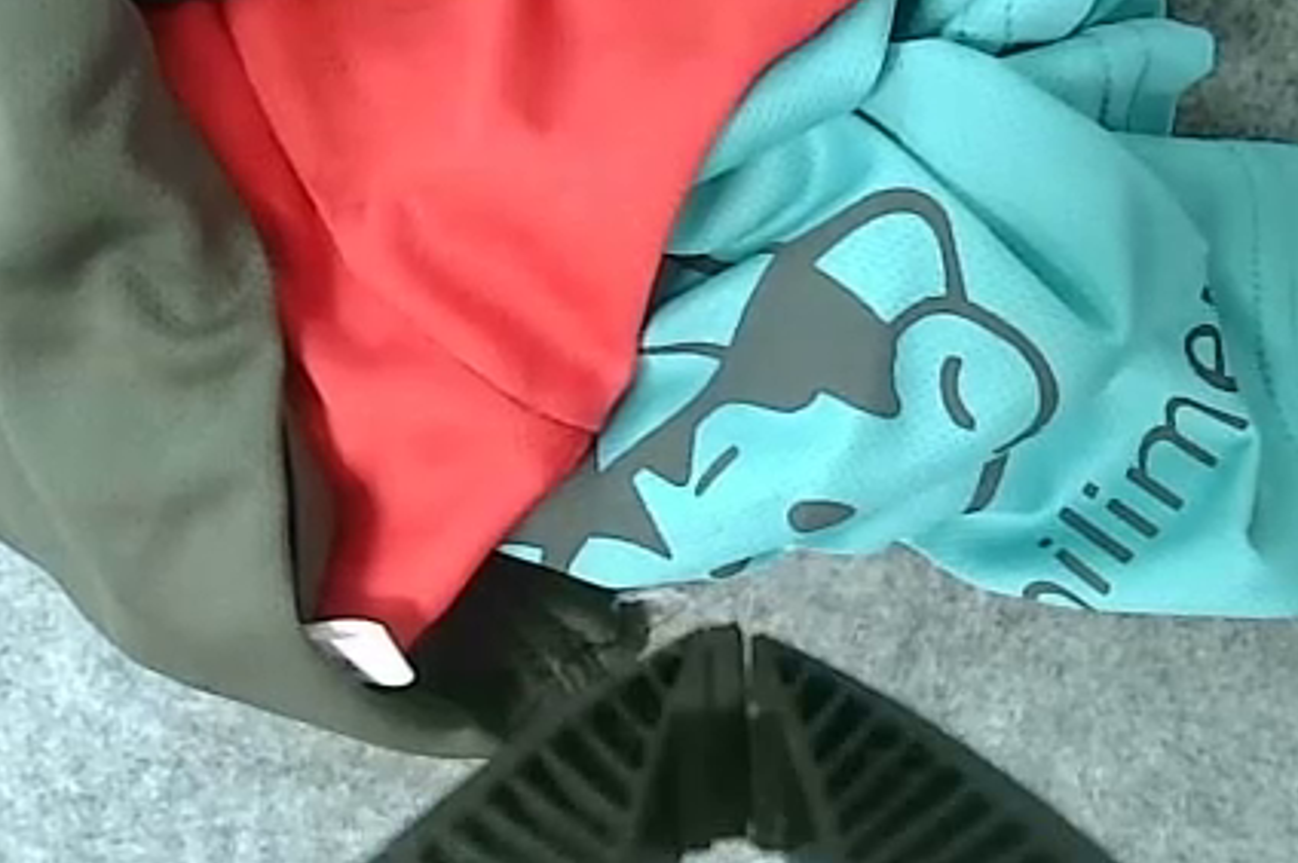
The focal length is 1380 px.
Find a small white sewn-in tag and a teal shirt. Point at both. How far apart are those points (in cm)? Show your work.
Small white sewn-in tag: at (359, 641), depth ≈ 20.9 cm
Teal shirt: at (1011, 332), depth ≈ 19.5 cm
Difference in the image plane ≈ 10.7 cm
Depth difference = 20.9 - 19.5 = 1.4 cm
Total distance = √(difference in the image plane² + depth difference²) = √(10.7² + 1.4²) = 10.8 cm
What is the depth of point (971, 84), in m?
0.20
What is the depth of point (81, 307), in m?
0.20
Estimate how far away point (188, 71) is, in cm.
19.6
